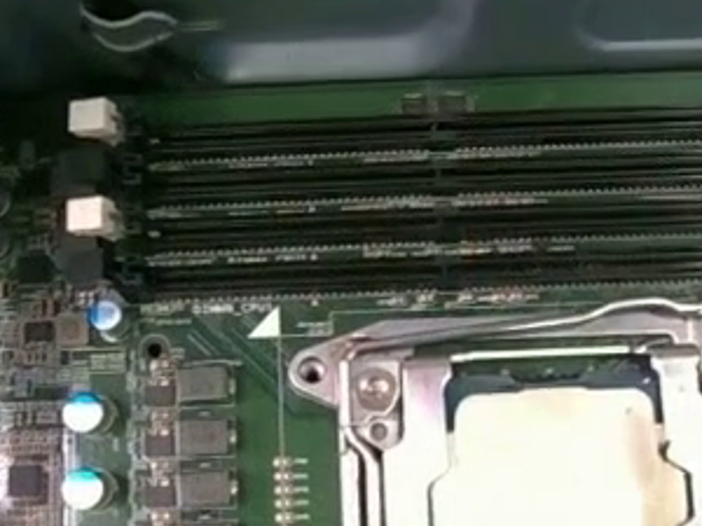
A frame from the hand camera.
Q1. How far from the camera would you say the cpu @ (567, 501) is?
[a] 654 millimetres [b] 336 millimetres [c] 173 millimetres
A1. [c] 173 millimetres

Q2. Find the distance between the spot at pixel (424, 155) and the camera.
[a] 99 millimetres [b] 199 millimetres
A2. [b] 199 millimetres

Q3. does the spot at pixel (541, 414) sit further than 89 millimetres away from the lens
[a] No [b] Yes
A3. [b] Yes

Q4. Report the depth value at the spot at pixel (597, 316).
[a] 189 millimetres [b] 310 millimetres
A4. [a] 189 millimetres

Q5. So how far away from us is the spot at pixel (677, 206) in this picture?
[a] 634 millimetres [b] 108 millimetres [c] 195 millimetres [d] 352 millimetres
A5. [c] 195 millimetres

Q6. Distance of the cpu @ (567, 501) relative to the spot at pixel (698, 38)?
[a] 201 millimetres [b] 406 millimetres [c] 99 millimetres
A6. [c] 99 millimetres

